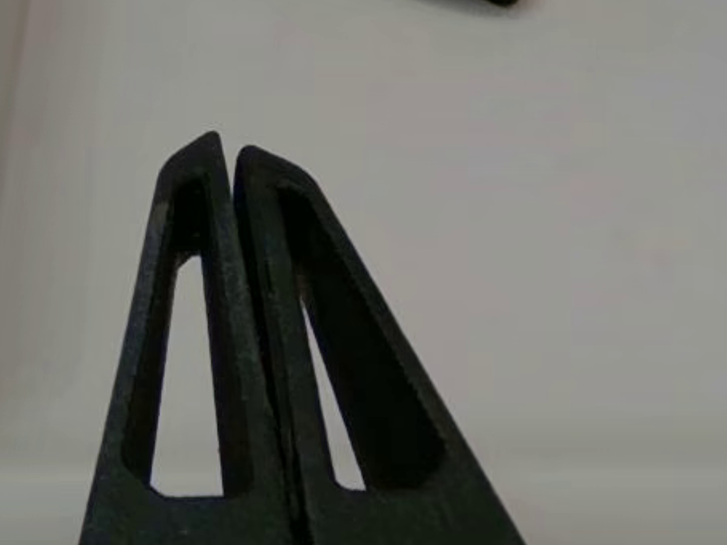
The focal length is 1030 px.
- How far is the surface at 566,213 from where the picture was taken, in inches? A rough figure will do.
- ~10 in
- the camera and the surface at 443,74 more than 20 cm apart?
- yep
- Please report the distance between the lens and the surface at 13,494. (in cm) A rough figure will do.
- ~18 cm
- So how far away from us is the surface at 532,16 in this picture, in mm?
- ~316 mm
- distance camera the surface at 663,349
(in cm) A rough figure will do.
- ~24 cm
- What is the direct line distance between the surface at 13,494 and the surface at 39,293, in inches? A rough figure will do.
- ~2 in
